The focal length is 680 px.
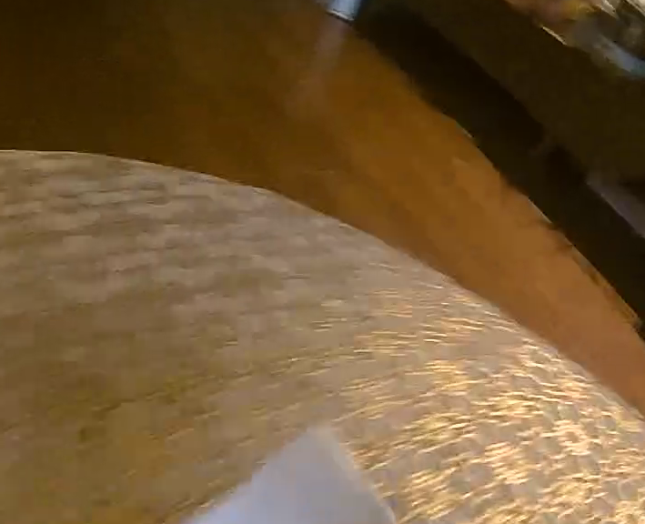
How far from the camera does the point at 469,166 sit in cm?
162.6

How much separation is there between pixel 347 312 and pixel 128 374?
101 millimetres

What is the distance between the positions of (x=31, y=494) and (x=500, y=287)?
1.165 meters

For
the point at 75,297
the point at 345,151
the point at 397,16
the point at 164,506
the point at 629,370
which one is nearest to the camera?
the point at 164,506

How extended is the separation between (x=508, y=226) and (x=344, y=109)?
0.512 m

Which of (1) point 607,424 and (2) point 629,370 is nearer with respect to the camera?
(1) point 607,424

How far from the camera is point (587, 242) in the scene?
150.5 centimetres

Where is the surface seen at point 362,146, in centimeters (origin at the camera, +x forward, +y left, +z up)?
(154.5, -8.7, 26.7)

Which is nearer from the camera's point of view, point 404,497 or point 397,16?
point 404,497

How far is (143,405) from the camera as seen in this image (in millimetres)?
222

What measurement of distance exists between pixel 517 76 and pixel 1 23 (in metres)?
1.387

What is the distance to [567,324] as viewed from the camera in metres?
1.237

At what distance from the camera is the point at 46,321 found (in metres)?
0.234

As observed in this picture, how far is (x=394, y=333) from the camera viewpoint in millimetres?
290

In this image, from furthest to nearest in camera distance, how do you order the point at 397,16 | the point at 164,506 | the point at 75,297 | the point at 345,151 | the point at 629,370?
1. the point at 397,16
2. the point at 345,151
3. the point at 629,370
4. the point at 75,297
5. the point at 164,506

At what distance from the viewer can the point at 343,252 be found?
322 mm

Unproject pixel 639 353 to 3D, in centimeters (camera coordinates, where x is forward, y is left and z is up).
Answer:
(123.6, -63.1, -16.6)

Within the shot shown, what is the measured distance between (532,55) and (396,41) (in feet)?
2.122

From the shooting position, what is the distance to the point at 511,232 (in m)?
1.437

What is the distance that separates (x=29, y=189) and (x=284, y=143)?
3.939 ft

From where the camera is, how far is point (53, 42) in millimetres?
1608

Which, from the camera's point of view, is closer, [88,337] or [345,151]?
[88,337]

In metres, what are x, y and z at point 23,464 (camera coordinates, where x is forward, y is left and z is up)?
(0.190, 0.095, -0.058)
